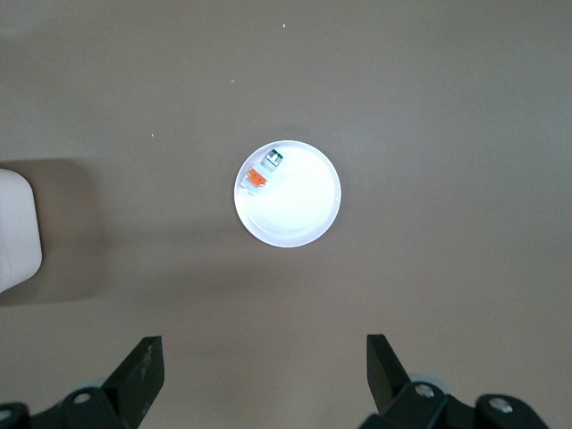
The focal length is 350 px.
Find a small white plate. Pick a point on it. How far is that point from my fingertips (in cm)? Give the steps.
Where the fingertips would meet: pixel (265, 341), depth ≈ 16.4 cm
Small white plate: pixel (295, 209), depth ≈ 61.3 cm
Ahead = object depth - fingertip depth = 61.3 - 16.4 = 44.9 cm
Right of the fingertips ≈ 2.4 cm
Down from the fingertips ≈ -7.1 cm
Total distance = sqrt(ahead^2 + right^2 + down^2) = sqrt(44.9^2 + 2.4^2 + (-7.1)^2) = 45.5 cm
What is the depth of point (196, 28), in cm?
58.1
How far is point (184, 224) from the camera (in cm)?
61.6
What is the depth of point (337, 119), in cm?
60.0
